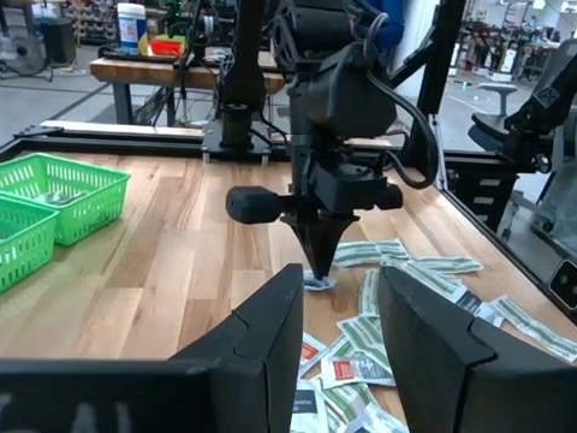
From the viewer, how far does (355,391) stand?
1.005ft

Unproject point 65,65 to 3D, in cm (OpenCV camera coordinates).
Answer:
(-282.5, -191.6, 511.4)

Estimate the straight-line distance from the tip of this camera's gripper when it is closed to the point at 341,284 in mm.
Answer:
333

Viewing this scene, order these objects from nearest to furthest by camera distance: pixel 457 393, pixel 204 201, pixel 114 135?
pixel 457 393
pixel 204 201
pixel 114 135

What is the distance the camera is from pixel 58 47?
196.47 inches

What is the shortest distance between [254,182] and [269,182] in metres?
0.027

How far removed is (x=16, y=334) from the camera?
34.1cm

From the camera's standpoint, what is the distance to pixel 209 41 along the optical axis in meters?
1.829

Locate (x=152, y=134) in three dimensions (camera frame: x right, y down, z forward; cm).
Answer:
(-27.1, -16.4, 79.6)

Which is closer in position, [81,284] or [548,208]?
[81,284]

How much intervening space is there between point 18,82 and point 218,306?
5375 millimetres

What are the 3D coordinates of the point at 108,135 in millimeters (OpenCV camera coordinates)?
(-346, -157, 775)

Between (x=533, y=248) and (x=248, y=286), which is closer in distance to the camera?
(x=248, y=286)

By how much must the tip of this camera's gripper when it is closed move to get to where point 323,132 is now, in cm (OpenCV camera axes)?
(1.7, -9.9, 25.8)

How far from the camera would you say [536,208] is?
9.382 feet

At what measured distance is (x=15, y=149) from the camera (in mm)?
687

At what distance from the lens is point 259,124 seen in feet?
2.687

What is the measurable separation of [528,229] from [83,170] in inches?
119.74

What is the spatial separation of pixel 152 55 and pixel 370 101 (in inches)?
71.29

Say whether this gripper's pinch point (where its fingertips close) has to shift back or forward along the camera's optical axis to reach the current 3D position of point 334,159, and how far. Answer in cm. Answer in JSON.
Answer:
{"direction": "forward", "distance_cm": 27.2}

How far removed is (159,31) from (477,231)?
6.223ft

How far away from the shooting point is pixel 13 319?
35.6 centimetres

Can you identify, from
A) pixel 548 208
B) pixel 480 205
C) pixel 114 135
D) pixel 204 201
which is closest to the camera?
pixel 204 201

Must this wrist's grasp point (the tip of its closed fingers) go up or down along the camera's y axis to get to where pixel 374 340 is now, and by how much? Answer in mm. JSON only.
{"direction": "down", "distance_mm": 96}

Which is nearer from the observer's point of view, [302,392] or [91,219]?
[302,392]

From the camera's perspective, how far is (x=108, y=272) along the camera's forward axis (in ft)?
1.392

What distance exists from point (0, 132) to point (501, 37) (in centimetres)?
510.2
